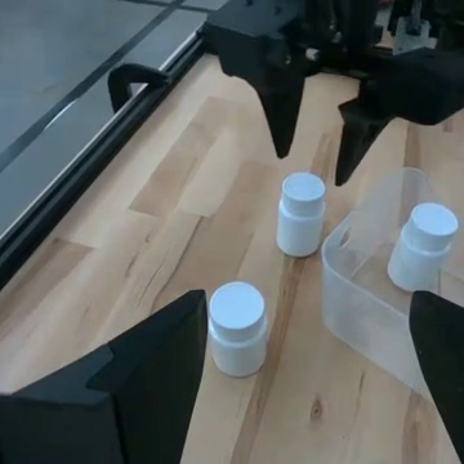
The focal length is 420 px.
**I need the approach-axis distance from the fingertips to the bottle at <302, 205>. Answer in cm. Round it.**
approx. 24 cm

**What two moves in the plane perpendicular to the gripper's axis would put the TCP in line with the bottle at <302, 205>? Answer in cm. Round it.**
1 cm right, then 4 cm down

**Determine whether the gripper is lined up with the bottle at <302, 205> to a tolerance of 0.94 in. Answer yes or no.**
no

